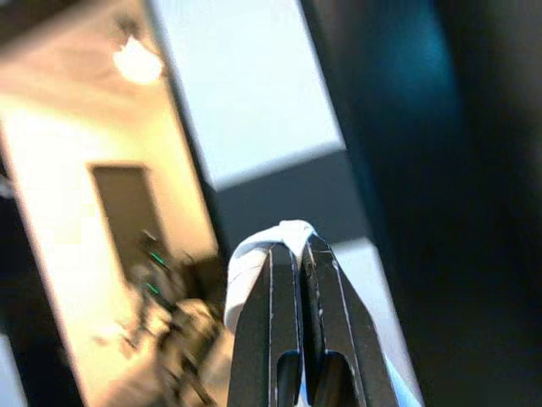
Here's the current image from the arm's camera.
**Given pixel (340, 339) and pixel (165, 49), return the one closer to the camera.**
pixel (340, 339)

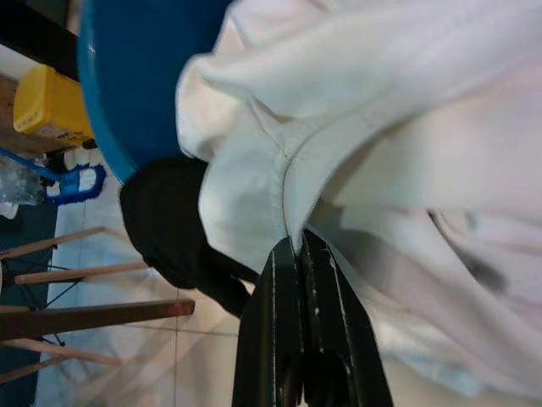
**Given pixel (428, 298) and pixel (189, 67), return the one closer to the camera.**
pixel (428, 298)

